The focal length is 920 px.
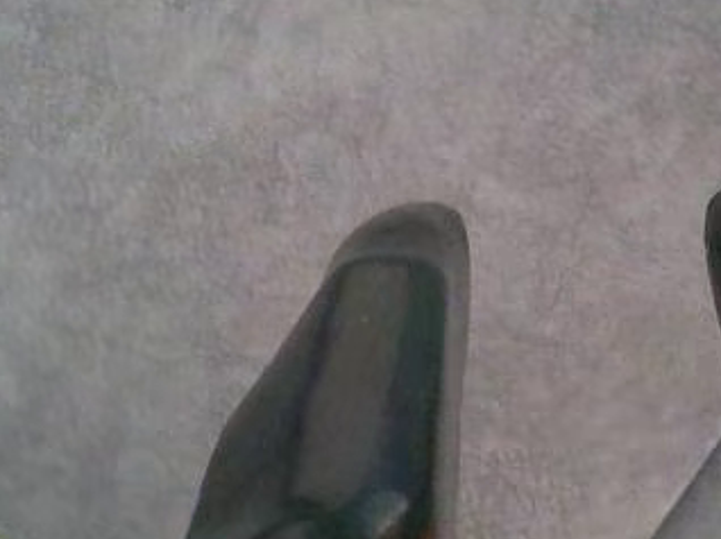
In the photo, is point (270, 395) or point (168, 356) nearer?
point (270, 395)

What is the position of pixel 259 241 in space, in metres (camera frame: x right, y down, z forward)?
(-0.027, -0.008, 0.252)

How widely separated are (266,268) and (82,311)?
5.0 centimetres

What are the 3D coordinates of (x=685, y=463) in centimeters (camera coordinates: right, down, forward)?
(10.1, 6.0, 27.8)

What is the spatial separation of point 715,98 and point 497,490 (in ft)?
0.45

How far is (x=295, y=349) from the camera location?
0.07 meters

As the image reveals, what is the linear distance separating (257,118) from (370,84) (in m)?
0.03

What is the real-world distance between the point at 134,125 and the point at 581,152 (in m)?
0.12

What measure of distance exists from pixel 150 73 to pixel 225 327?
7.0 centimetres

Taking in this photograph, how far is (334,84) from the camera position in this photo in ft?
0.83

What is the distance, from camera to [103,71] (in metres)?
0.25

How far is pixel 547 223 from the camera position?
0.26 m

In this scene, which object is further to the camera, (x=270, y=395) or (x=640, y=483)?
(x=640, y=483)

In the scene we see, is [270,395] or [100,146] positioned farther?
[100,146]

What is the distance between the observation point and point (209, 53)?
0.816ft

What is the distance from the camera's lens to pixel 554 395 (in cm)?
26.6

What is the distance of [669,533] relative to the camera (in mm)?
281

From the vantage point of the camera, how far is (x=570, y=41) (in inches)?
10.37

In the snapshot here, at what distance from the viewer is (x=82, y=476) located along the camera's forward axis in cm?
26.7

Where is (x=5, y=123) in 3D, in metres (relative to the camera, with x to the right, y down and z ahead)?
(-0.091, -0.038, 0.246)

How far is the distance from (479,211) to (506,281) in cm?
2.2
